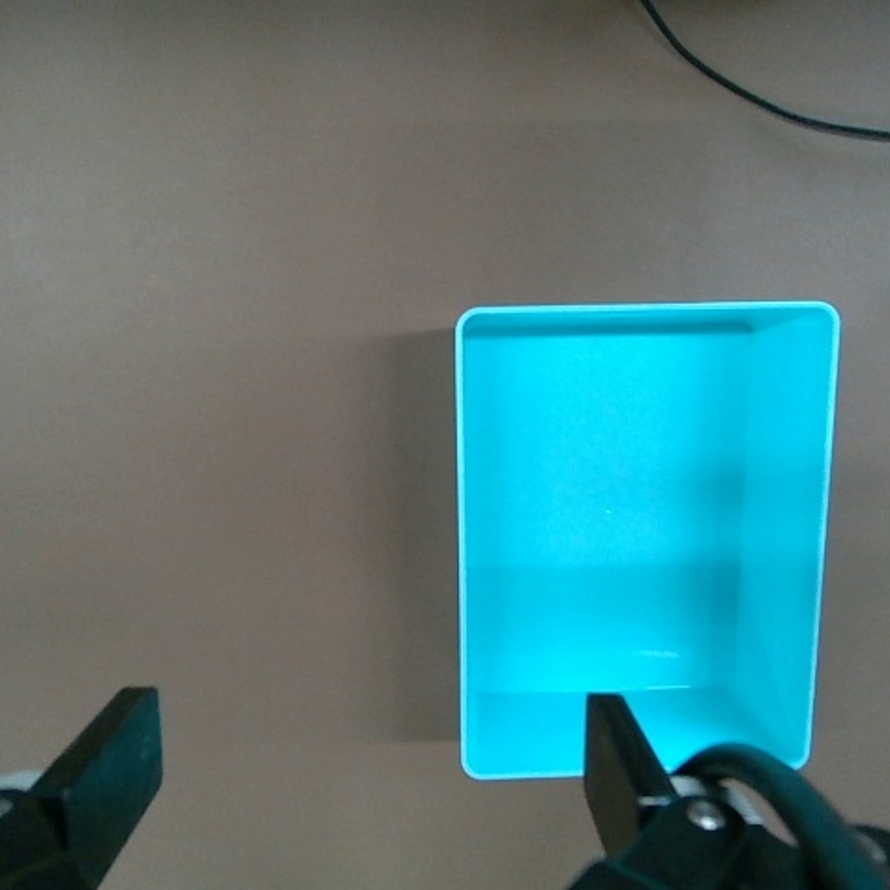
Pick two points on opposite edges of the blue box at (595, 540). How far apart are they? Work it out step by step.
Physical size ≈ 25.5 cm
Edge pixels: (460, 543), (824, 537)
Apparent size = √((824 − 460)² + (543 − 537)²) = 364 px
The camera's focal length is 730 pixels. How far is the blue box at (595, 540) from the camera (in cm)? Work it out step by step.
Depth = focal length × physical size / apparent size = 730 × 25.5 / 364 = 51.1 cm
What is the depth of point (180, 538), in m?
0.573
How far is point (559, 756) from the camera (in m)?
0.501
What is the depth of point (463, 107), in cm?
52.5
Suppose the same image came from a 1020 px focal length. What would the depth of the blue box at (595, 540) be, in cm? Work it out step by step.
Depth = focal length × physical size / apparent size = 1020 × 25.5 / 364 = 71.5 cm
